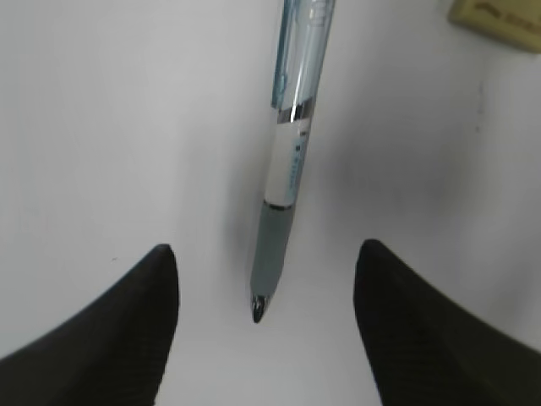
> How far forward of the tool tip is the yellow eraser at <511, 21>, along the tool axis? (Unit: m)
Roughly 0.041 m.
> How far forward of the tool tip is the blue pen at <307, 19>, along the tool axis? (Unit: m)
Roughly 0.052 m.
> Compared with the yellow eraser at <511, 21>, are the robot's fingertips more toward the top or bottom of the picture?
The robot's fingertips are nearer the bottom of the picture than the yellow eraser at <511, 21>.
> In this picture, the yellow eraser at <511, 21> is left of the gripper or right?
Right.
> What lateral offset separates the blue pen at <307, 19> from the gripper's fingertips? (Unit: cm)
1.5 cm right, more or less.
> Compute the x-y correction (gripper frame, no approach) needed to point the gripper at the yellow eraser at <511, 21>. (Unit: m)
Shift 0.079 m right and 0.066 m up.
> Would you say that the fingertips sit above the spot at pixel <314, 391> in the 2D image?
Yes.
